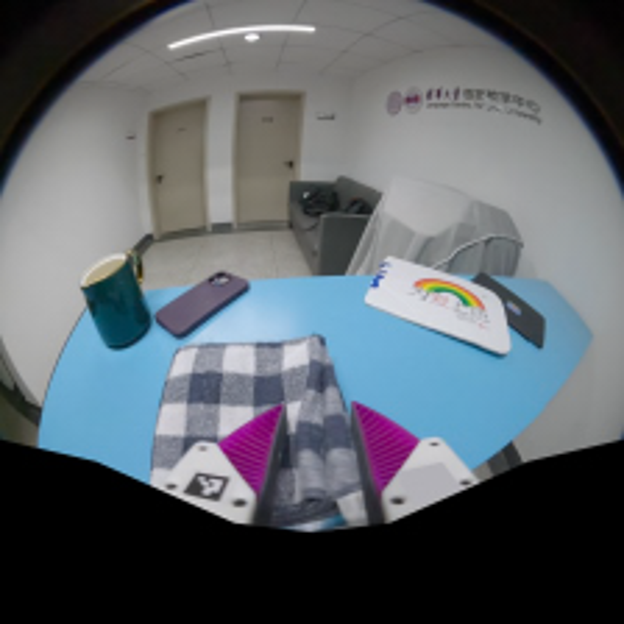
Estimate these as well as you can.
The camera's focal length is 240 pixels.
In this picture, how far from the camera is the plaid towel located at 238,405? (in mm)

Depth: 207 mm.

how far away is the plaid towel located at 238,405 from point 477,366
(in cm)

Around 34.3 cm.

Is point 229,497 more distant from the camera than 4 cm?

Yes.

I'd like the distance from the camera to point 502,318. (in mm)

Roughly 384 mm from the viewpoint.

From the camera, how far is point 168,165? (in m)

Approximately 2.652 m.

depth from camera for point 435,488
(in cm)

6.0 cm, roughly.

